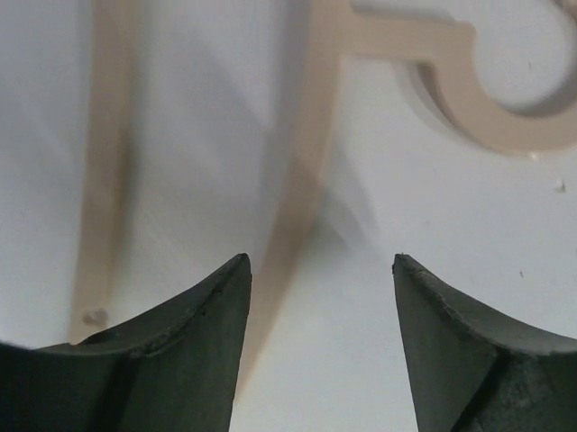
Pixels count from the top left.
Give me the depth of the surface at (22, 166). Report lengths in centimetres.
Roughly 21.7 centimetres.

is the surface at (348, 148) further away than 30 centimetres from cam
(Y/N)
N

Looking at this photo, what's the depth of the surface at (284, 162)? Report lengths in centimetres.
18.0 centimetres.

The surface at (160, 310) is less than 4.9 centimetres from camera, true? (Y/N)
N

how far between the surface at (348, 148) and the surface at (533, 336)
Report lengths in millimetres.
The distance is about 119 millimetres.

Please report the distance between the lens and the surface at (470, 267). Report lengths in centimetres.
Approximately 16.2 centimetres.

